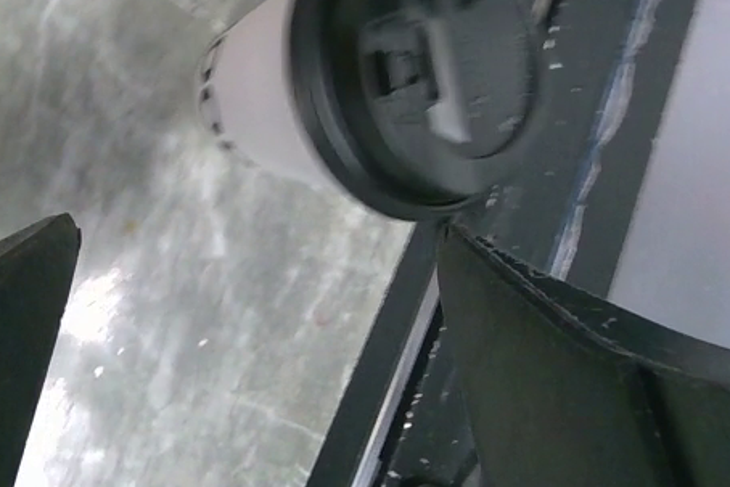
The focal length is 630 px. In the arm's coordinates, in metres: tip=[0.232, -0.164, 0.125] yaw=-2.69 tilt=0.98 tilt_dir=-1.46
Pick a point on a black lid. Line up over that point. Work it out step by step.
Black lid: pixel (415, 87)
Going straight down, the gripper lands at: (135, 210)
Gap right in the image ≈ 0.046 m
Gap up in the image ≈ 0.039 m
Image right, in the arm's axes = (cos(yaw), sin(yaw)) = (cos(-2.69), sin(-2.69)) = (-0.900, -0.436)
Image up, in the arm's axes = (-sin(yaw), cos(yaw)) = (0.436, -0.900)
Move = gap right × image right + gap up × image up = 0.046 × (-0.900, -0.436) + 0.039 × (0.436, -0.900) = (-0.024, -0.055) m
Goal = tip + move = (0.232, -0.164) + (-0.024, -0.055) = (0.208, -0.219) m
Length of the move = √((-0.024)² + (-0.055)²) = 0.060 m
Lined up before moving (within 0.02 m)? 0.060 ≥ 0.02, so no
